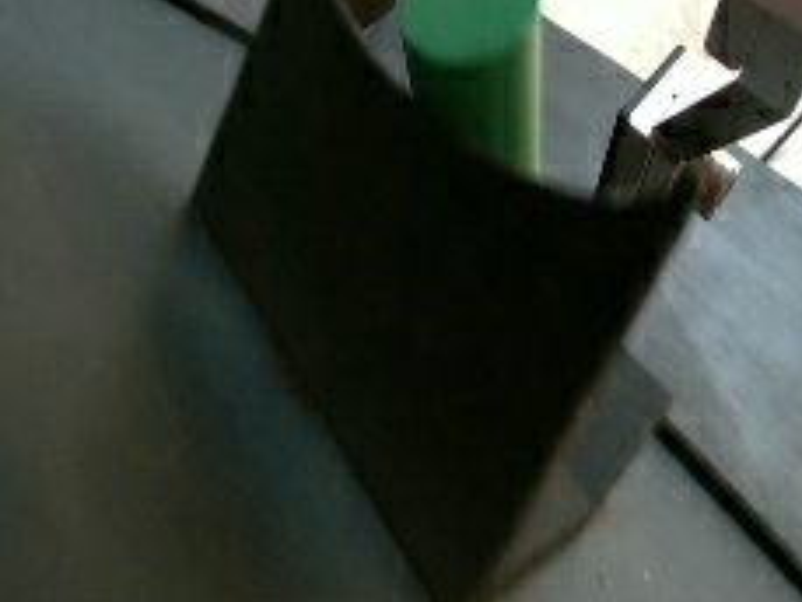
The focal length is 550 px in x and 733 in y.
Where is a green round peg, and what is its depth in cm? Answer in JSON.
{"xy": [467, 19], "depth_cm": 11.9}
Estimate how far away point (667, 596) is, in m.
0.163
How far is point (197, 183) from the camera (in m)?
0.164
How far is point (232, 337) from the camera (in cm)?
12.6
